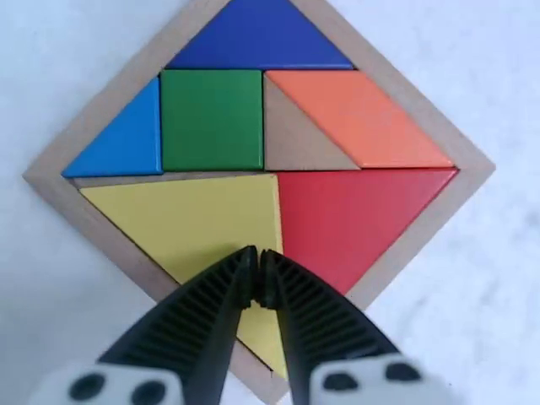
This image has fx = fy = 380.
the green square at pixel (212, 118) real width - 3.6 cm
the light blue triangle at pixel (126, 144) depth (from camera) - 13.3 cm
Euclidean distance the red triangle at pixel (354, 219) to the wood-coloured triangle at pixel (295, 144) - 3.5 cm
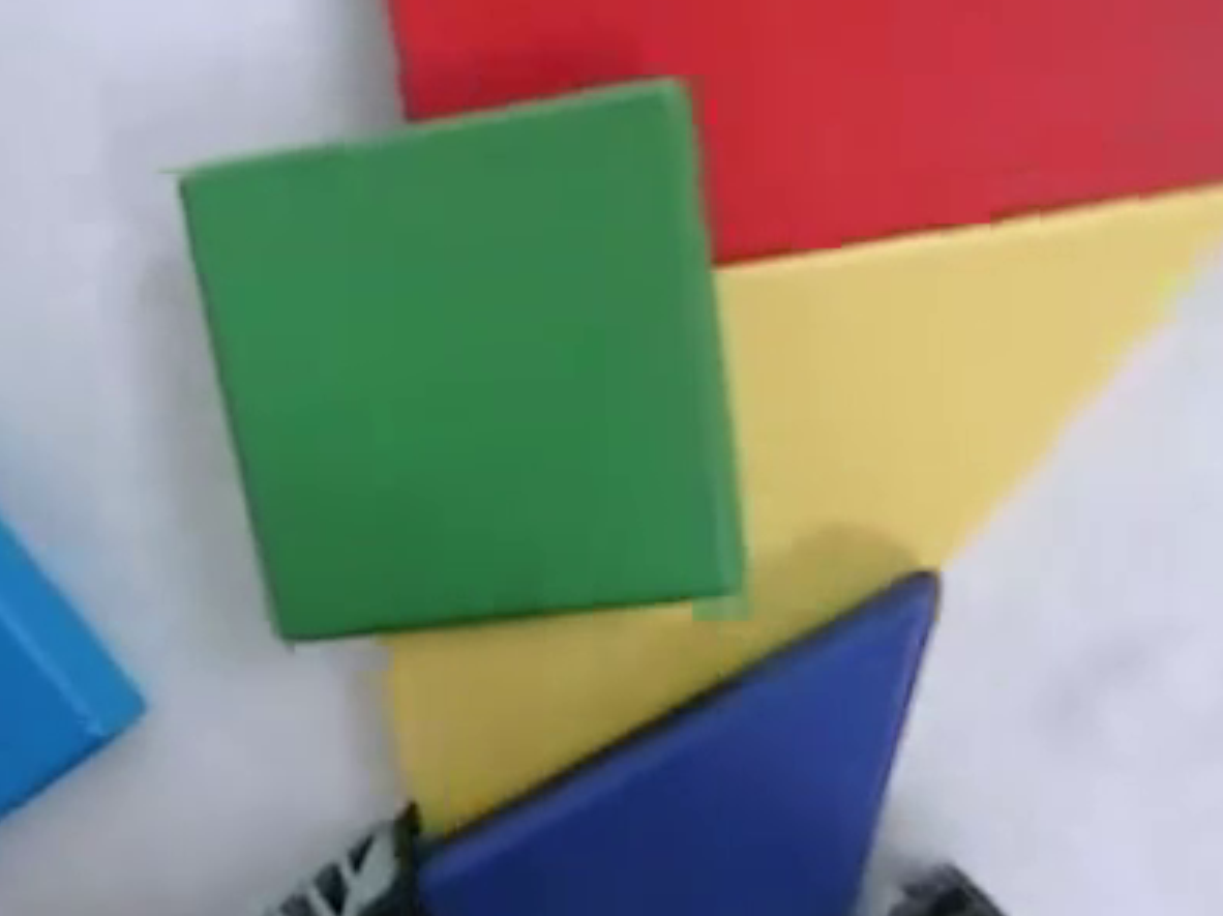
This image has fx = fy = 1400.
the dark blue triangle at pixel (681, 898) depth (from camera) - 11.4 cm
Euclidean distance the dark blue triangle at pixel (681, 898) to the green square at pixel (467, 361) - 4.8 cm
